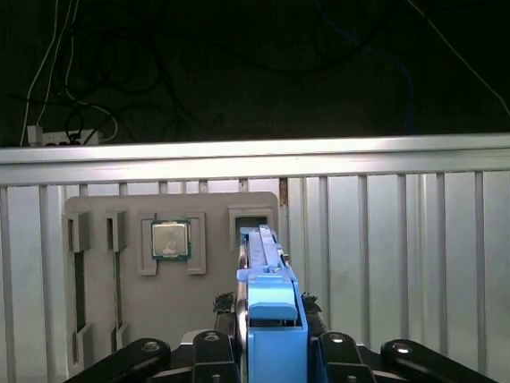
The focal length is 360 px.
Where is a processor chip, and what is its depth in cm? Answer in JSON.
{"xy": [171, 234], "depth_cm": 33.1}
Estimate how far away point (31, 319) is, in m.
0.351
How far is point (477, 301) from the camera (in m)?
0.359
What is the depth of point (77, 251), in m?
0.321
